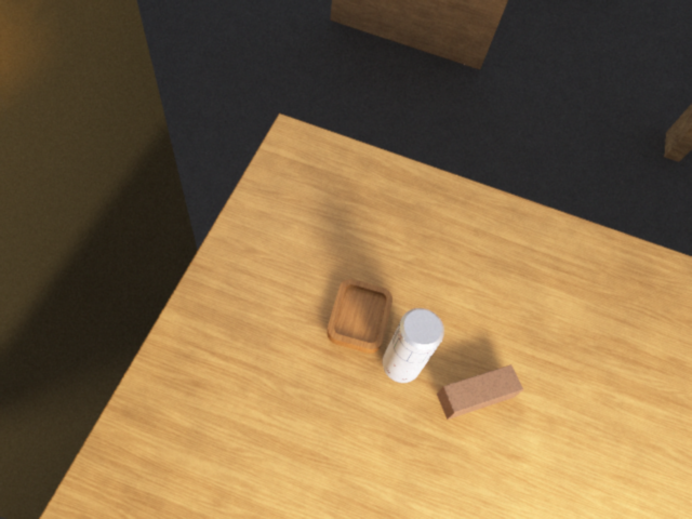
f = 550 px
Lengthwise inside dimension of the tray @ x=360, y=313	3.2in
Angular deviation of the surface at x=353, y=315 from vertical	90 degrees
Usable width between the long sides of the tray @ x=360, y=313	2.4in
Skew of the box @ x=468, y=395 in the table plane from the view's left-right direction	19 degrees
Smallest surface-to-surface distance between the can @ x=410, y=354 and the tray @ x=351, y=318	0.4in
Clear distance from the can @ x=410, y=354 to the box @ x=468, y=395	1.4in
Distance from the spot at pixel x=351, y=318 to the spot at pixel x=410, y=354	5.7in
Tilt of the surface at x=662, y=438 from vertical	90 degrees
